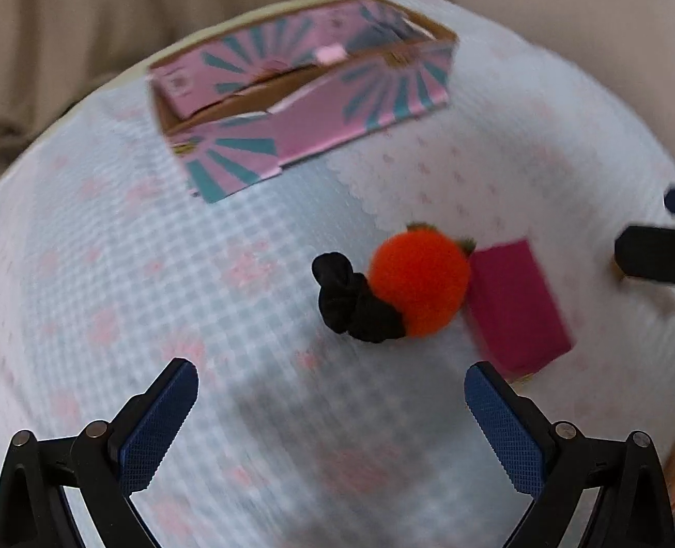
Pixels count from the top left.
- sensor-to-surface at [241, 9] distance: 22.0 in
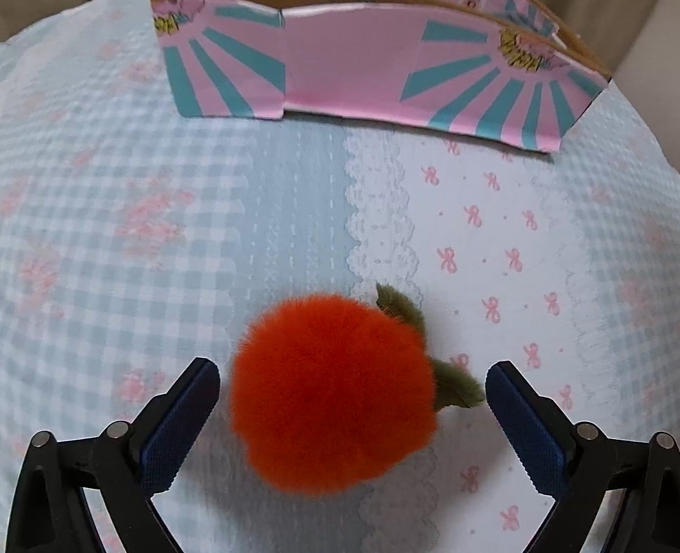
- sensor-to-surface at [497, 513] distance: 4.7 in
